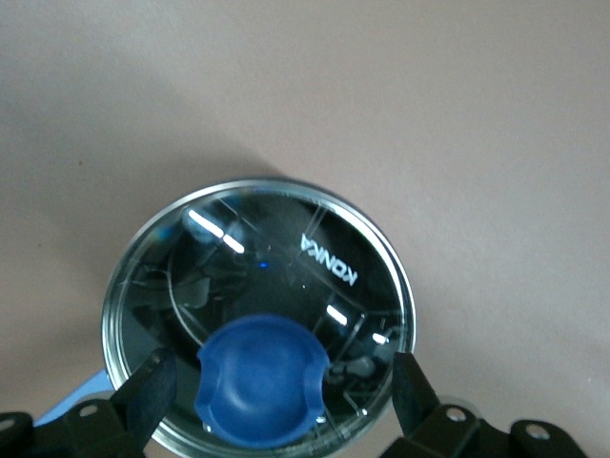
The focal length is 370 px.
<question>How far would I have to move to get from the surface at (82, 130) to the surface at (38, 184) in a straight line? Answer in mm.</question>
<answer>50</answer>
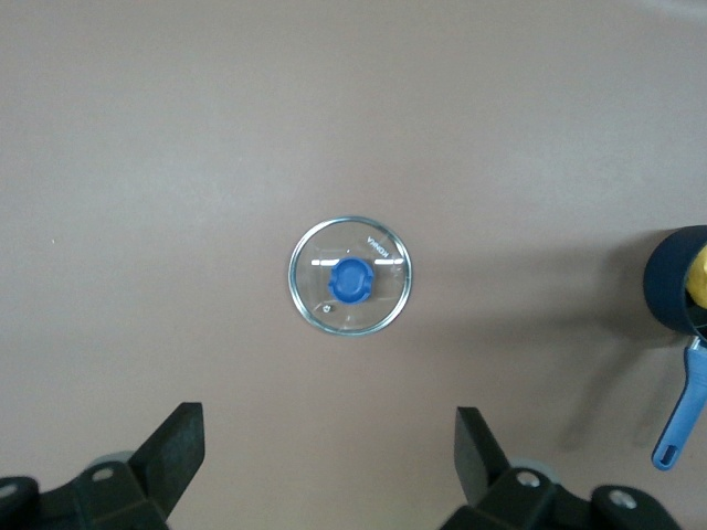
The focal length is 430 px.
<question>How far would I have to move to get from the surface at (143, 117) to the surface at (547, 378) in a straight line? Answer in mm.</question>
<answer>685</answer>
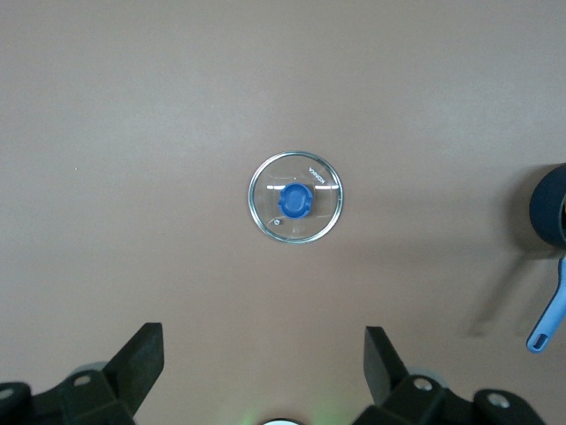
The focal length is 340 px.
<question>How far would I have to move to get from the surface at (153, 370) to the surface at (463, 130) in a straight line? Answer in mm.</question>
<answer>635</answer>
